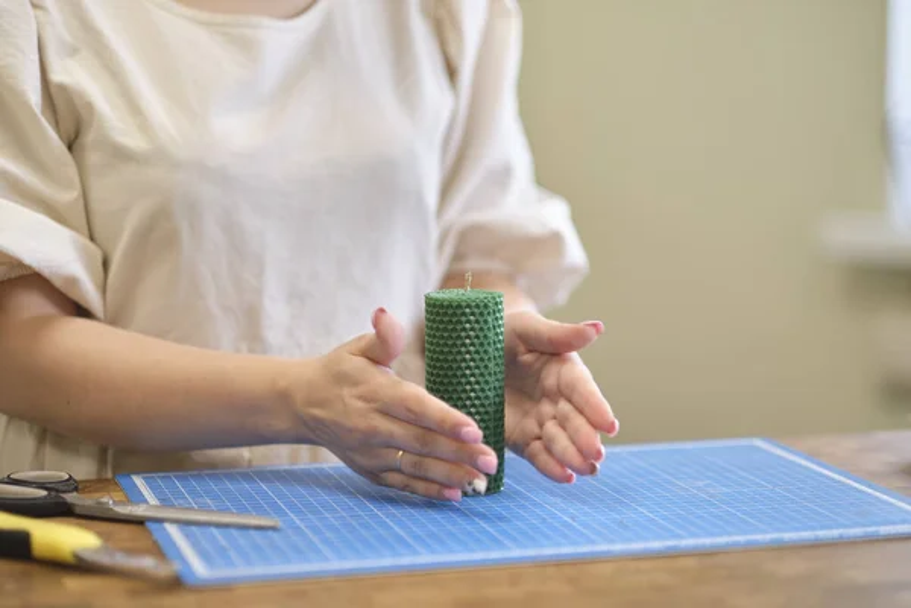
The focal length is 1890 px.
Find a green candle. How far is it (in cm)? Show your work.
Location: (469, 361)
Edge pixels: (453, 289), (497, 491)
Size in the image = √((497 − 453)² + (491 − 289)²) = 207 px
Actual size ≈ 13.0 cm
Depth = focal length × actual size / size in the image = 1890 × 13.0 / 207 = 118.7 cm
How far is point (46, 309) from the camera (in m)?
1.304
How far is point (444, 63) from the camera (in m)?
1.467
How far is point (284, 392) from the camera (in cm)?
122.5
